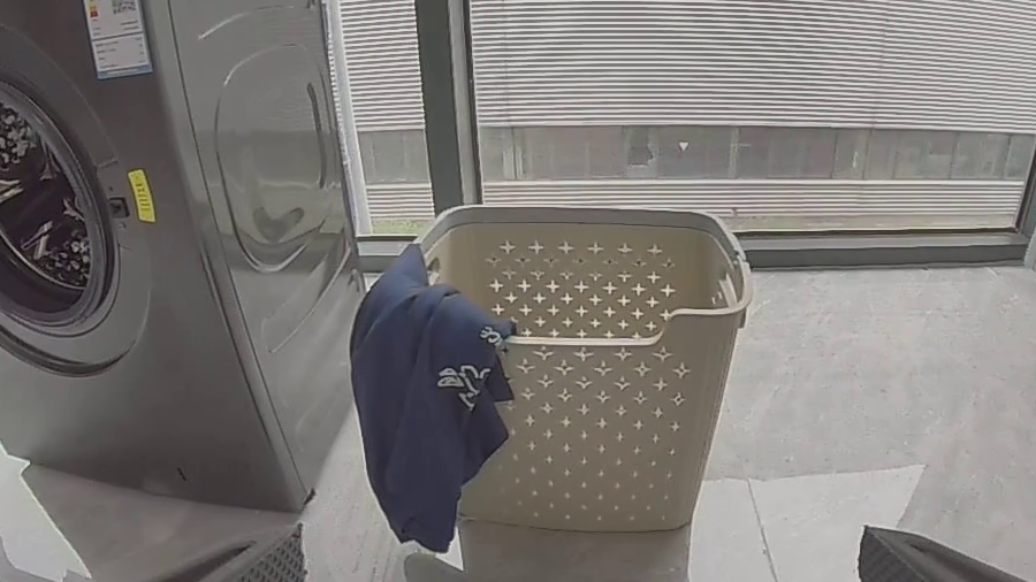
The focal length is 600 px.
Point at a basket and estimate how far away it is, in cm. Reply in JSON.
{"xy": [601, 367], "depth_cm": 59.4}
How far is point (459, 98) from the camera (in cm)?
113.8
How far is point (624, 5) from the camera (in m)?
1.178
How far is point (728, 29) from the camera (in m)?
1.197
